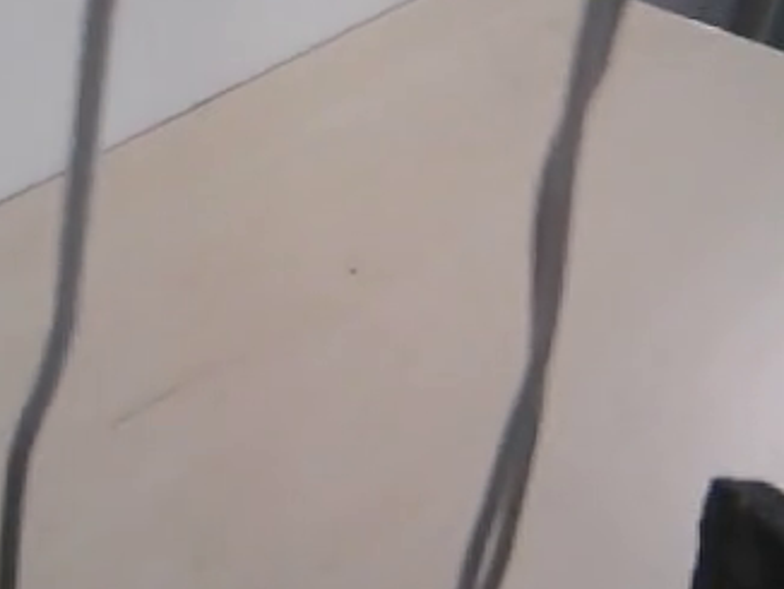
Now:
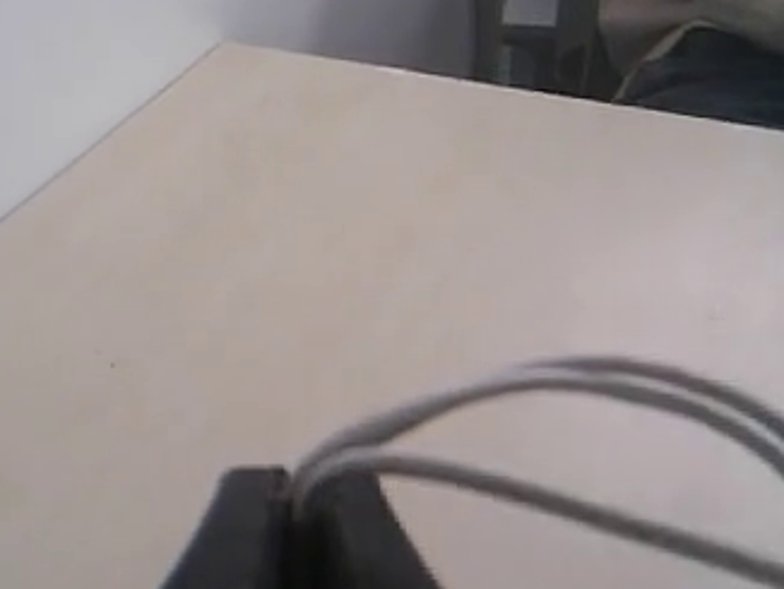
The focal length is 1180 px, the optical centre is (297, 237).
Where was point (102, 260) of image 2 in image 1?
[350, 147]
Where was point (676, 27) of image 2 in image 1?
out of view
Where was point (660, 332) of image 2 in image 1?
out of view
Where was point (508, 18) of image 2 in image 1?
out of view
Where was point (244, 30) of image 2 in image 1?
out of view
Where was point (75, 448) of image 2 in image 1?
[303, 350]
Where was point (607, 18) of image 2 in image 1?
out of view
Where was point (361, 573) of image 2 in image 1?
on the gripper
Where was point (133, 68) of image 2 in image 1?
out of view
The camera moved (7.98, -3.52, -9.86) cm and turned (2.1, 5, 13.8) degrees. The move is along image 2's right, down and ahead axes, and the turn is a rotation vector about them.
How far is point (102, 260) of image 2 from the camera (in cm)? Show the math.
Same point in image 1: (350, 147)
Lens distortion: small
With the camera's turn undone = (350, 147) rotated by (-2.1, -5, -13.8) degrees = (230, 192)
Disparity in x = 230 - 102 = 128 px
Pixels from centre = 230 - 297 = -67 px
Depth = (focal length * move right - pixels from centre * move ahead) / disparity = (1180 * 7.98 - (-67) * (-9.86)) / 128 = (9416.4 - 660.62) / 128 = 8755.78 / 128 = 68.4 cm
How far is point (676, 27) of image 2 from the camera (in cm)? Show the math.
Same point in image 1: out of view, so can't triangulate
Estimated depth ≈ 98.3 cm
